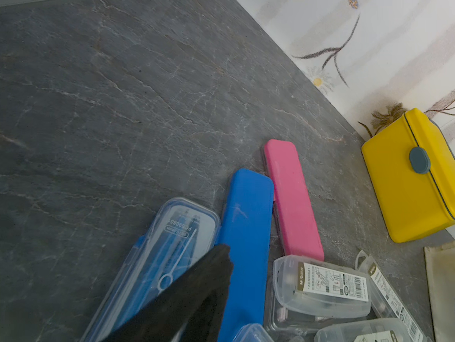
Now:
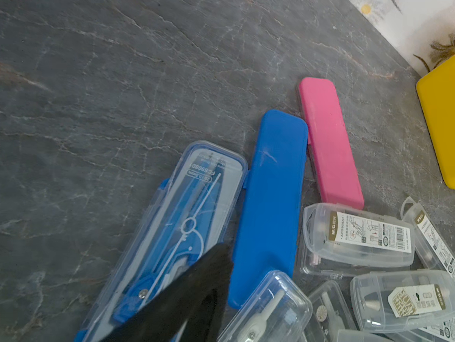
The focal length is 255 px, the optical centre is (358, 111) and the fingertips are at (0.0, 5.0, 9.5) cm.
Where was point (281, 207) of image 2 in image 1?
[251, 261]
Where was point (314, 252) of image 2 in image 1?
[283, 305]
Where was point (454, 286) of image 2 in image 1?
[406, 333]
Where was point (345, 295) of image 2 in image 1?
out of view
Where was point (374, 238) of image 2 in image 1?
[336, 287]
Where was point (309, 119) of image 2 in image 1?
[274, 177]
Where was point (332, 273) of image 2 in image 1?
[298, 329]
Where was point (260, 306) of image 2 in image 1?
out of view
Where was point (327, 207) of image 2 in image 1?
[295, 258]
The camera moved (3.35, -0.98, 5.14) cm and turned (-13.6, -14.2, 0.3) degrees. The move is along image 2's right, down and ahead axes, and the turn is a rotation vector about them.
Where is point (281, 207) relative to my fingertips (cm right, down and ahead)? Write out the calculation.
Same point in image 1: (251, 261)
Lens distortion: small
Corrected for the turn = (251, 261) rotated by (13.6, 14.2, -0.3) degrees = (327, 182)
Parallax in x = 327 − 281 = 46 px
Pixels from centre = 327 − 358 = -31 px
Depth = (focal length × move right − pixels from centre × move ahead) / parallax = (255 × 3.35 − (-31) × 5.14) / 46 = (854.25 − (-159.34)) / 46 = 1013.59 / 46 = 22.0 cm
Right of the camera ≈ -6.7 cm
Down from the camera ≈ 7.7 cm
Offset = (right, down, depth) − fingertips = (-6.7, 7.7, 22.0) − (0.0, 5.0, 9.5) = (-6.7, 2.7, 12.5) cm
Between the fingers? no
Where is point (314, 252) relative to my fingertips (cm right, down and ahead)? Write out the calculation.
Same point in image 1: (283, 305)
Lens distortion: small
Corrected for the turn = (283, 305) rotated by (13.6, 14.2, -0.3) degrees = (354, 218)
Parallax in x = 354 − 314 = 40 px
Pixels from centre = 354 − 358 = -4 px
Depth = (focal length × move right − pixels from centre × move ahead) / parallax = (255 × 3.35 − (-4) × 5.14) / 40 = (854.25 − (-20.56)) / 40 = 874.81 / 40 = 21.9 cm
Right of the camera ≈ -3.8 cm
Down from the camera ≈ 11.4 cm
Offset = (right, down, depth) − fingertips = (-3.8, 11.4, 21.9) − (0.0, 5.0, 9.5) = (-3.8, 6.4, 12.4) cm
Between the fingers? no
